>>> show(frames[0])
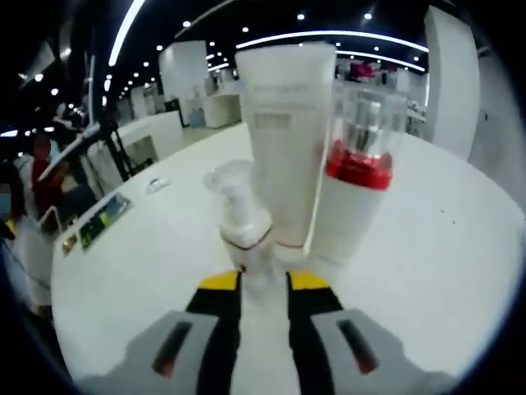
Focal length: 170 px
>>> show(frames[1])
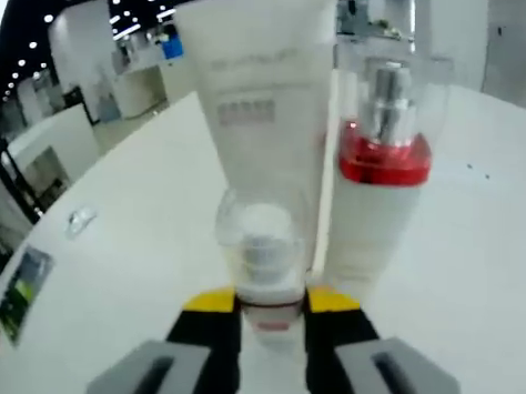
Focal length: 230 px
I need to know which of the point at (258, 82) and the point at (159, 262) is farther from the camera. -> The point at (159, 262).
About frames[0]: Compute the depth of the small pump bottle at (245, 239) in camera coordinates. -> 87mm.
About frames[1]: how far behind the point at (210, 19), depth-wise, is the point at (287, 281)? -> 24mm.
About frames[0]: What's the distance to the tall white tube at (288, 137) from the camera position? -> 94mm.
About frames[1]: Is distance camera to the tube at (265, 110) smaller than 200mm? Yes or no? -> Yes.
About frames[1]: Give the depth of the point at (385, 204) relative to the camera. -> 81mm.
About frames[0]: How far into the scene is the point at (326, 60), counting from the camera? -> 64mm.
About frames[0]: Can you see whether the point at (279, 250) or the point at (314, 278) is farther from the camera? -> The point at (279, 250).
